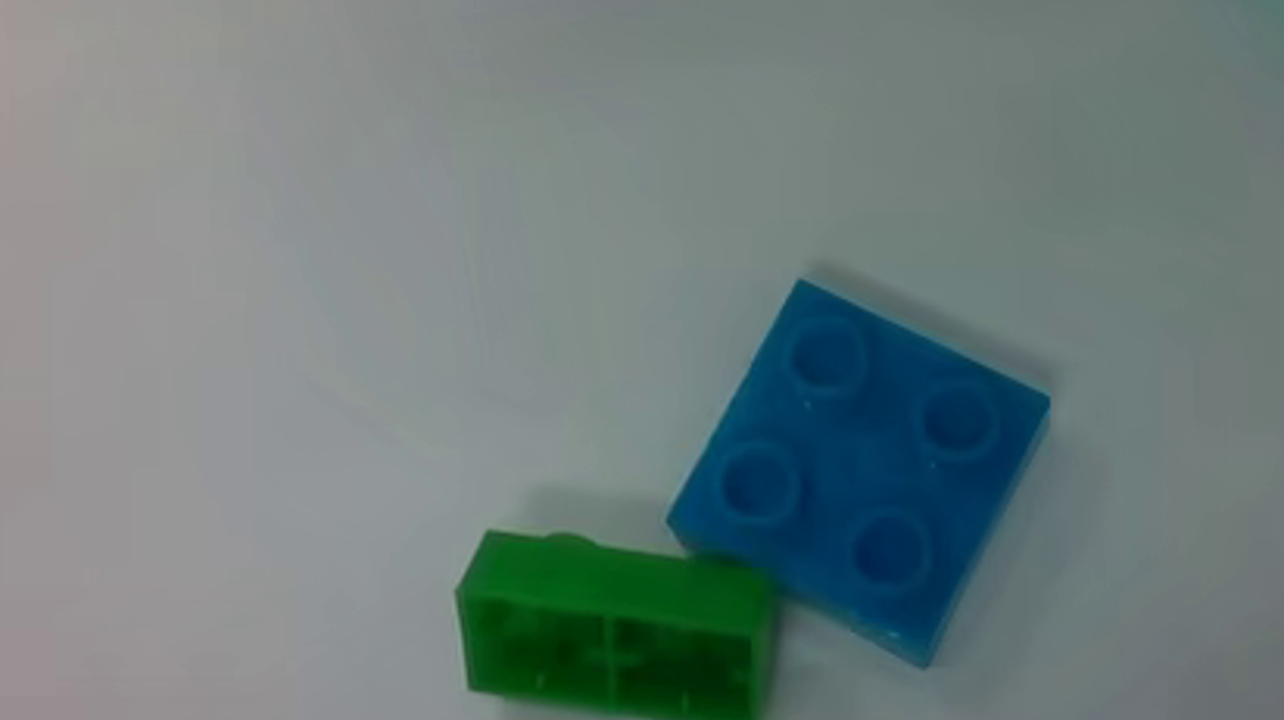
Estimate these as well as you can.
Question: Find the true width of the green block at (x=618, y=634).
Answer: about 17 millimeters

Question: Give me the depth of the green block at (x=618, y=634).
Answer: about 192 millimeters

Question: longest dimension the green block at (x=618, y=634)
Answer: about 32 millimeters

Question: From the camera, how far is the blue block at (x=867, y=469)?
Answer: about 196 millimeters

